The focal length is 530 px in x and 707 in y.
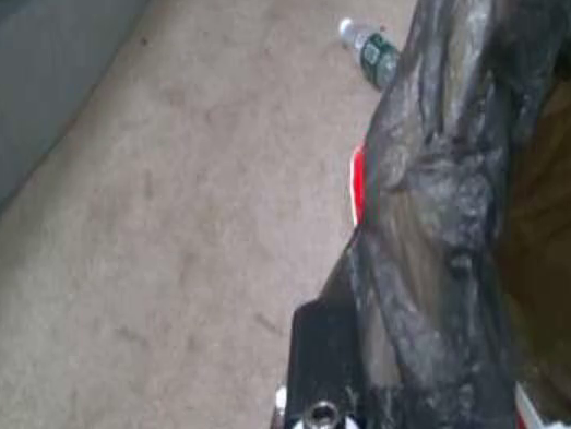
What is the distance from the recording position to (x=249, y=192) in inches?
33.67

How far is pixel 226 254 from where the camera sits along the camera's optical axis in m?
0.774

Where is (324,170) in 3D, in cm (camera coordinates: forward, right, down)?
(87.6, 6.5, -5.1)

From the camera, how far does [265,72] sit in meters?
1.049

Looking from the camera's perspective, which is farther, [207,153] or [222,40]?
[222,40]

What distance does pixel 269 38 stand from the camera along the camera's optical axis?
1.121 m

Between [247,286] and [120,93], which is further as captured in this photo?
[120,93]

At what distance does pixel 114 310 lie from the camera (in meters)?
0.713

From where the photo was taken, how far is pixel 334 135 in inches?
36.64

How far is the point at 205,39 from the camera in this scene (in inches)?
44.17

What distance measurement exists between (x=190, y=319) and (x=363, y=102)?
1.528ft

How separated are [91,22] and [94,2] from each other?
2.6cm

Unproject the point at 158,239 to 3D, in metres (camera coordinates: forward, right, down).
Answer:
(0.801, -0.183, 0.029)

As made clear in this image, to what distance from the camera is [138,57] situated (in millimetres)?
1083

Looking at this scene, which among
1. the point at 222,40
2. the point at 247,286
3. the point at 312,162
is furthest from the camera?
the point at 222,40

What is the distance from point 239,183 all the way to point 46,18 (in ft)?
1.145

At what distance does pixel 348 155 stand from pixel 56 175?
0.467 m

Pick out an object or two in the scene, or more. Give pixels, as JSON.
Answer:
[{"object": "dark bag liner", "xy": [448, 236]}]
